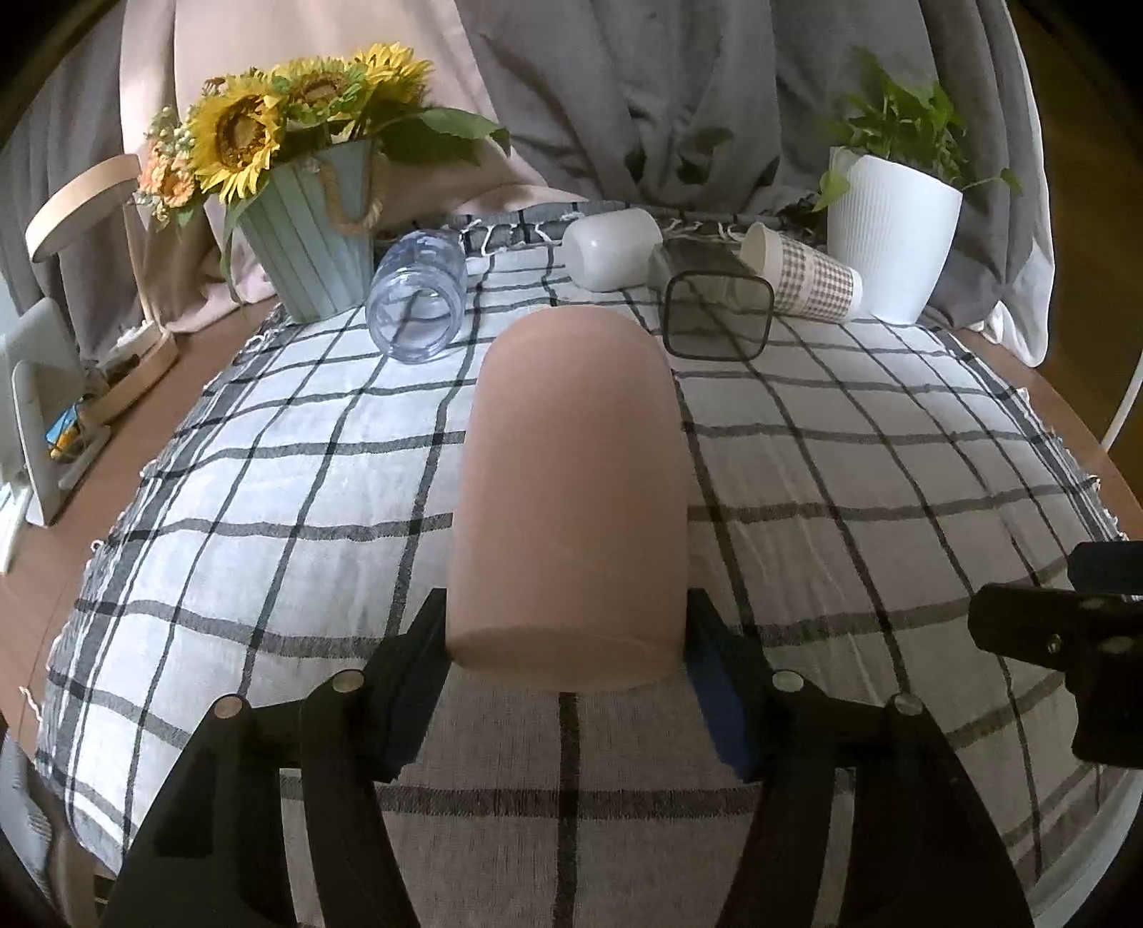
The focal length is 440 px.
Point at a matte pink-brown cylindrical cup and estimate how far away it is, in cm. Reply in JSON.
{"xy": [569, 523], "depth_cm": 9.6}
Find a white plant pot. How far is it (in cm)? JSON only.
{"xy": [894, 223], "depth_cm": 24.5}
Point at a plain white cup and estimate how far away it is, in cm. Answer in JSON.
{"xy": [605, 255], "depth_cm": 30.0}
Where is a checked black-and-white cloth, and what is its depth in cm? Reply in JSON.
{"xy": [871, 475], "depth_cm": 17.7}
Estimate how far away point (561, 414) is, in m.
0.111
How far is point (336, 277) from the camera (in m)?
0.334
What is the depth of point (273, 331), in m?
0.349
